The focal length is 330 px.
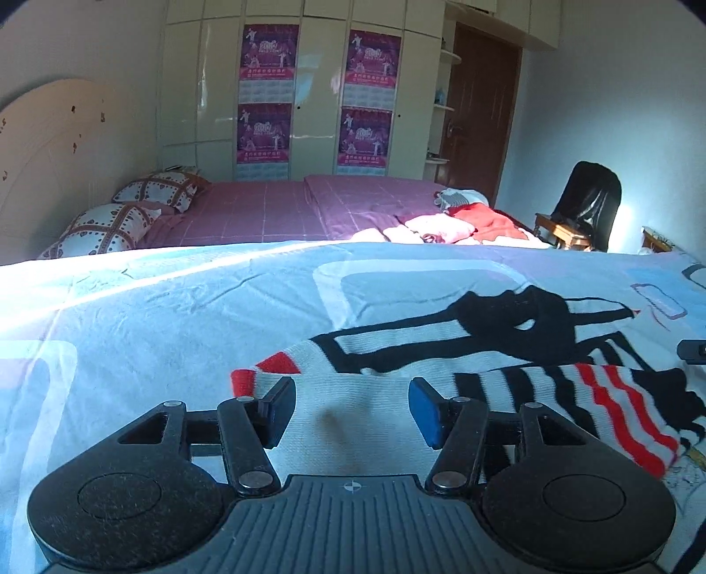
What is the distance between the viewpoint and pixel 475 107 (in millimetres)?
2699

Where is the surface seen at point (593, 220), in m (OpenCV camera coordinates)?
(1.928, -0.738, 2.081)

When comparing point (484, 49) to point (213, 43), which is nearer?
point (213, 43)

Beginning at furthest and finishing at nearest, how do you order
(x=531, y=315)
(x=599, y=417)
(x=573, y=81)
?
1. (x=573, y=81)
2. (x=531, y=315)
3. (x=599, y=417)

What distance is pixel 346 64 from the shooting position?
6.153ft

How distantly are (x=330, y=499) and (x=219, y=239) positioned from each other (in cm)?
111.2

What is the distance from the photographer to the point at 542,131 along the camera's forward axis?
257.2cm

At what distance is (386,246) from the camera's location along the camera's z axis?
359mm

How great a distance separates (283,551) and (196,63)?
2.52 metres

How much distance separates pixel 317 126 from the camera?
6.929ft

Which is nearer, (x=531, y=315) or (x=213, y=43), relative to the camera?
(x=531, y=315)

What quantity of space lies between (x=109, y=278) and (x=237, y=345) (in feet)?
0.56

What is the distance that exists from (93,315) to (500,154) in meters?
3.80

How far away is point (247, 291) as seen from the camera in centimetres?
25.5

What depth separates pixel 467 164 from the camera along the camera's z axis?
3057 mm

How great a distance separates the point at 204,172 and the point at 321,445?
7.918ft

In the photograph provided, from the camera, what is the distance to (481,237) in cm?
120.1

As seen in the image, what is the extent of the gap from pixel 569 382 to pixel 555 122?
3.40 metres

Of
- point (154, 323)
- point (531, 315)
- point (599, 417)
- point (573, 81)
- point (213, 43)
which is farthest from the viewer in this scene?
point (573, 81)

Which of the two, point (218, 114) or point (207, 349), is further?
point (218, 114)

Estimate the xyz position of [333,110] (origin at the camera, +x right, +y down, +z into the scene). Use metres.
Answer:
(-0.149, -1.447, 2.067)

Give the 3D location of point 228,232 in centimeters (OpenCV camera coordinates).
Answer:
(-44.4, -27.8, 108.9)

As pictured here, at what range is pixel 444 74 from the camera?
2.35 m
